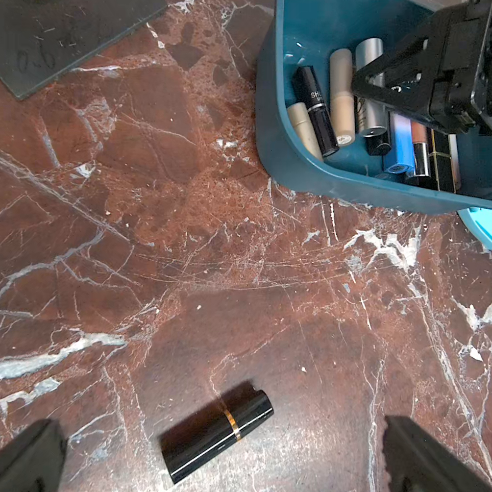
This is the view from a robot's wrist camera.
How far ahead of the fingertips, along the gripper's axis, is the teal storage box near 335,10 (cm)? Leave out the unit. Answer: 27.7
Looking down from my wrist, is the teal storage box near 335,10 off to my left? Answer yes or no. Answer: no
